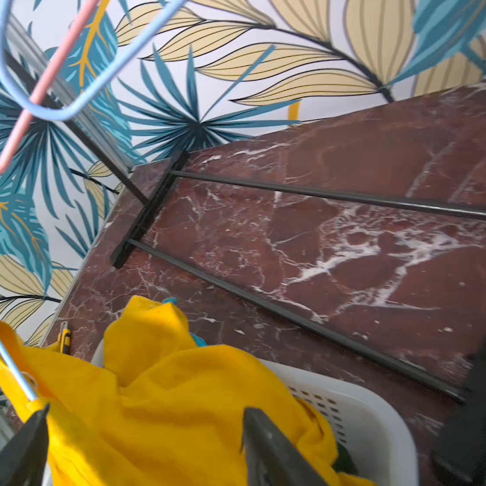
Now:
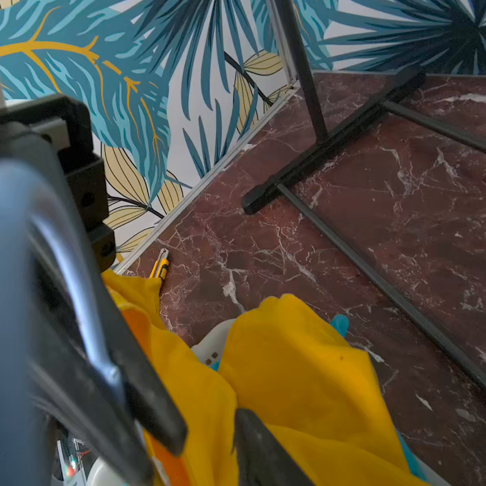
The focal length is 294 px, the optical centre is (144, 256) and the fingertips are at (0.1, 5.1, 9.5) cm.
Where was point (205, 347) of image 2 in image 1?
[96, 364]
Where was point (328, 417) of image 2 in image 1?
[162, 351]
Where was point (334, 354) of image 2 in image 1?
[154, 311]
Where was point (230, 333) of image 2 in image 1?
[105, 339]
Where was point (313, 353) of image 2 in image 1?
[144, 317]
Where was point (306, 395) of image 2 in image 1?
[149, 347]
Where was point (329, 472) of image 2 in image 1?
[164, 378]
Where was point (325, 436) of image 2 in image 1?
[160, 361]
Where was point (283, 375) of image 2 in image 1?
[136, 343]
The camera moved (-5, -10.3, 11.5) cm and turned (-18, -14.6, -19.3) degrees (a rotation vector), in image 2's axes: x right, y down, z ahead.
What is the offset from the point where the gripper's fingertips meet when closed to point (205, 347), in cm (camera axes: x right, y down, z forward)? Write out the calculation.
Match in image 1: (96, 364)
Lens distortion: small
With the camera's turn undone = (96, 364) rotated by (18, 14.6, 19.3) degrees = (156, 259)
Parallax in y = 259 - 347 = -88 px
Pixels from centre = 259 - 256 = 3 px
Depth = (focal length * move down - pixels from centre * move ahead) / parallax = (294 * (-10.3) - 3 * 11.5) / (-88) = (-3028.2 - 34.5) / (-88) = -3062.7 / (-88) = 34.8 cm
Right of the camera: about 7.3 cm
Down from the camera: about 10.0 cm
Offset = (right, down, depth) - fingertips = (7.3, 10.0, 34.8) - (0.1, 5.1, 9.5) = (7.2, 4.9, 25.3) cm
Would closing now pinch that exact spot? no
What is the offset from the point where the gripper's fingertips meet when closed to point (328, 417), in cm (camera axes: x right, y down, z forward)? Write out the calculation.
Match in image 1: (162, 351)
Lens distortion: small
With the camera's turn undone = (162, 351) rotated by (18, 14.6, 19.3) degrees = (219, 272)
Parallax in y = 272 - 417 = -145 px
Pixels from centre = 272 - 256 = 16 px
Depth = (focal length * move down - pixels from centre * move ahead) / parallax = (294 * (-10.3) - 16 * 11.5) / (-145) = (-3028.2 - 184) / (-145) = -3212.2 / (-145) = 22.2 cm
Right of the camera: about 14.0 cm
Down from the camera: about 11.4 cm
Offset = (right, down, depth) - fingertips = (14.0, 11.4, 22.2) - (0.1, 5.1, 9.5) = (13.9, 6.3, 12.7) cm
Would closing now pinch that exact spot? no
